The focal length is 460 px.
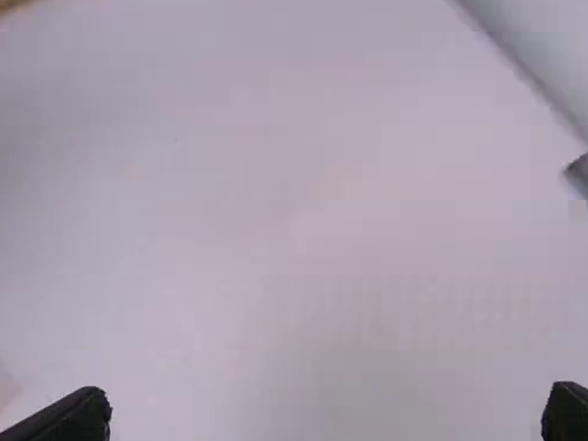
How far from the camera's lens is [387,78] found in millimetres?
298

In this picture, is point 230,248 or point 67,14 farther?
point 67,14

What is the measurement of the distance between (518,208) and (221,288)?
0.182 metres

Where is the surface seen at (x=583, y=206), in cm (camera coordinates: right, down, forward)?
(17.7, -0.9, 26.8)

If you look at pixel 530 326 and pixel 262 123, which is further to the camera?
pixel 262 123

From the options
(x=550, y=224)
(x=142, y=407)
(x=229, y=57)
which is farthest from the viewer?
(x=229, y=57)

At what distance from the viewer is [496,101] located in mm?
292

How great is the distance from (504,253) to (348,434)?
0.445 feet

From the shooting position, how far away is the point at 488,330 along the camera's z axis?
24.7 centimetres

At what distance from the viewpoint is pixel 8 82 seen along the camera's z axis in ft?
0.995

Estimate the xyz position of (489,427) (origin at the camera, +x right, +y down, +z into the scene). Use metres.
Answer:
(0.104, 0.110, 0.231)

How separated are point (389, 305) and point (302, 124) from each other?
123mm

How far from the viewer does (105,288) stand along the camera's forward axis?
262 mm

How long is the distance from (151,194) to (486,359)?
0.214 metres

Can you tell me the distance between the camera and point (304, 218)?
271 millimetres

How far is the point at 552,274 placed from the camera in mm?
255

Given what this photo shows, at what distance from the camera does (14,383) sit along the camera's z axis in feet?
0.815

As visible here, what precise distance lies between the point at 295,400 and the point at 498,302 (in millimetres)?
127

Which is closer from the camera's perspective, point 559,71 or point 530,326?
point 530,326

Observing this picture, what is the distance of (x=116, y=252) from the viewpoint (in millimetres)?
268

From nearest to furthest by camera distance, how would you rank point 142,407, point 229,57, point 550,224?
point 142,407 → point 550,224 → point 229,57

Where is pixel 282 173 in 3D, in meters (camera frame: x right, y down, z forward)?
(-0.007, -0.028, 0.280)

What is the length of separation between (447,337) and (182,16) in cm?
26.4
